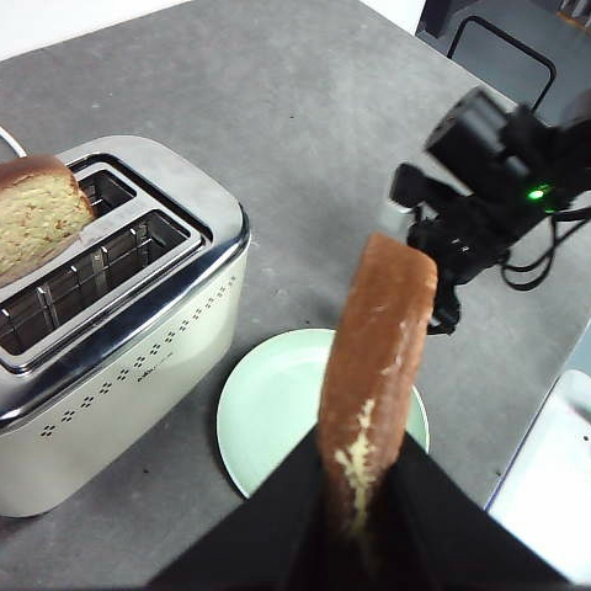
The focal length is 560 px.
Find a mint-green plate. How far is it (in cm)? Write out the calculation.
Pixel: (267, 409)
Endpoints: (222, 454), (332, 331)
Apparent size = sqrt((332 - 222)^2 + (454 - 331)^2) = 165 px
Actual size: about 16.6 cm
Distance from the camera = focal length * actual size / apparent size = 560 * 16.6 / 165 = 56.3 cm
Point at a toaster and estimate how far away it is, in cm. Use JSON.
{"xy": [81, 351], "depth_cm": 33.6}
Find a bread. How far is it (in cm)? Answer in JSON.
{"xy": [24, 209], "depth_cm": 35.9}
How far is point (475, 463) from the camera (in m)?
0.568
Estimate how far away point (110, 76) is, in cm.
76.0
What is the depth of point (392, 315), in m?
0.095
